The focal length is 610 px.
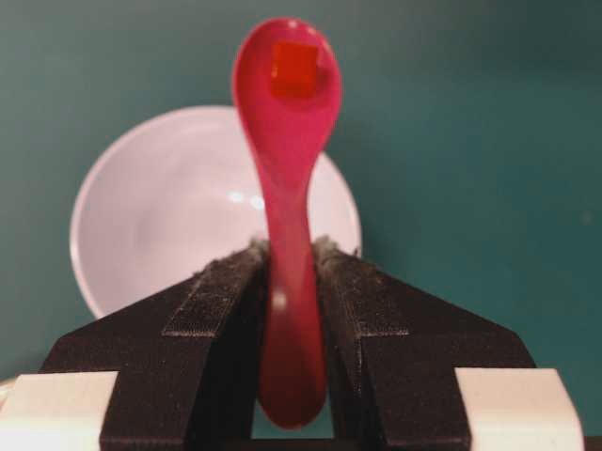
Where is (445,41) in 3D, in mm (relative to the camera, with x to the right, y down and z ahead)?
(119, -154, 490)

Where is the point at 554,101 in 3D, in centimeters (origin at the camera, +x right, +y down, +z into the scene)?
(20.5, -10.6, 48.8)

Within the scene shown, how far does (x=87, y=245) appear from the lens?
1.040 feet

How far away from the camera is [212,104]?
428 millimetres

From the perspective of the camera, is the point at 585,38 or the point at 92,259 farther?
the point at 585,38

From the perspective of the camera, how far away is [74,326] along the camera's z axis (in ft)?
1.169

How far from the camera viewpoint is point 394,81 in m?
0.466

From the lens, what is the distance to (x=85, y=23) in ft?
1.423

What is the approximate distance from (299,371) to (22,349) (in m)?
0.251

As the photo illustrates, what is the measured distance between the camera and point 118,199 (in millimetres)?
344

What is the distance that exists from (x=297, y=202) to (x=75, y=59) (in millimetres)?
317

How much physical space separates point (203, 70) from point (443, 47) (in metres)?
0.193

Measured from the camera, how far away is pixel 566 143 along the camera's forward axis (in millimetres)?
474

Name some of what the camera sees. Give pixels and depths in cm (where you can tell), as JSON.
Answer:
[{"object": "block", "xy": [293, 68]}, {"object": "bowl", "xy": [169, 207], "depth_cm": 37.6}, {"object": "spoon", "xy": [287, 189], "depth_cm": 16.9}]

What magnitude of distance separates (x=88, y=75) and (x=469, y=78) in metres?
0.286

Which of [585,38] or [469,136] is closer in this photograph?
[469,136]

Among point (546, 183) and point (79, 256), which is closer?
point (79, 256)

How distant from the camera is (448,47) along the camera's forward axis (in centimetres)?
48.8
